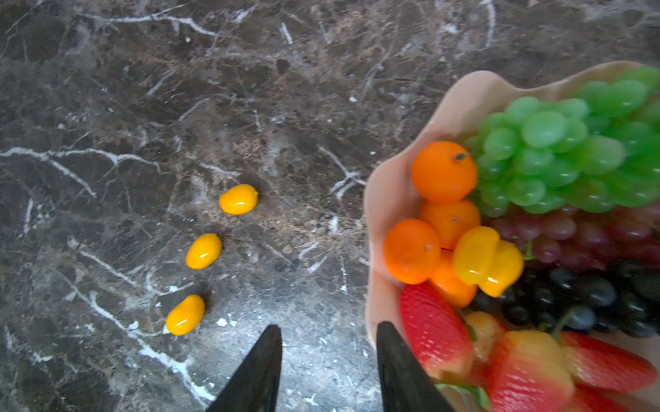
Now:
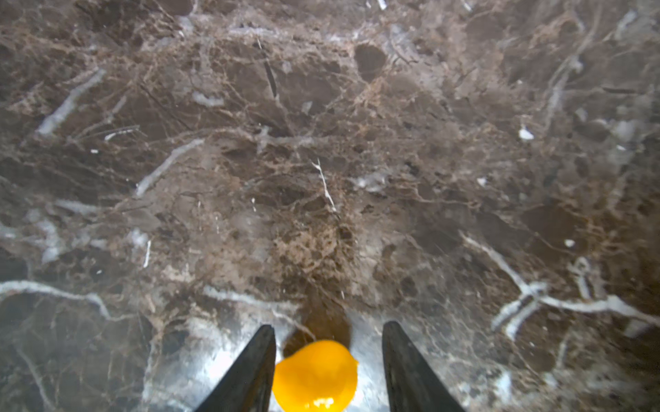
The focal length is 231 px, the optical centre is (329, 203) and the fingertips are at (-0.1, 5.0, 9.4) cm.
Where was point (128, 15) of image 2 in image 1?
[187, 48]
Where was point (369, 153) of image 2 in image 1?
[278, 106]
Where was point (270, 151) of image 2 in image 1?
[235, 104]
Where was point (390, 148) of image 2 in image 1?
[288, 104]
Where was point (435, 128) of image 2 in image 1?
[309, 95]
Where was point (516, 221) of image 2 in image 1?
[345, 140]
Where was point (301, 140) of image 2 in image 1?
[249, 99]
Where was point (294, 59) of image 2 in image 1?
[250, 65]
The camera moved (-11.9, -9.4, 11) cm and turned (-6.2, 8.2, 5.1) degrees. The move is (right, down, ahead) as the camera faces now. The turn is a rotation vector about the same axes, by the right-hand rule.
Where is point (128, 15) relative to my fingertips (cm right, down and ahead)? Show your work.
Same point in image 1: (187, 48)
Lens distortion: small, but non-square pixels can throw off triangulation
Estimated depth ≈ 11.2 cm
Right of the camera ≈ -9.8 cm
Down from the camera ≈ -8.6 cm
From the fingertips = (right, down, depth) − fingertips = (-9.8, -8.6, 11.2) − (-0.1, 5.0, 9.4) = (-9.7, -13.6, 1.8) cm
If I closed now, would that point be between the fingertips? no
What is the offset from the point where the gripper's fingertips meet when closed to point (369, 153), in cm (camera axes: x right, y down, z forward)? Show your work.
Same point in image 1: (278, 106)
Lens distortion: small
With the camera's turn undone = (278, 106) rotated by (6.2, -8.2, -5.1) degrees = (227, 77)
Shift in x = 227 − 369 = -142 px
Pixels from centre = 227 − 329 = -102 px
Depth = (focal length × move right − pixels from centre × move ahead) / shift = (231 × (-11.9) − (-102) × 11) / (-142) = (-2748.9 − (-1122)) / (-142) = -1626.9 / (-142) = 11.5 cm
Right of the camera ≈ 2.0 cm
Down from the camera ≈ -2.3 cm
From the fingertips = (right, down, depth) − fingertips = (2.0, -2.3, 11.5) − (-0.1, 5.0, 9.4) = (2.1, -7.3, 2.1) cm
If I closed now, would that point be between the fingertips? no
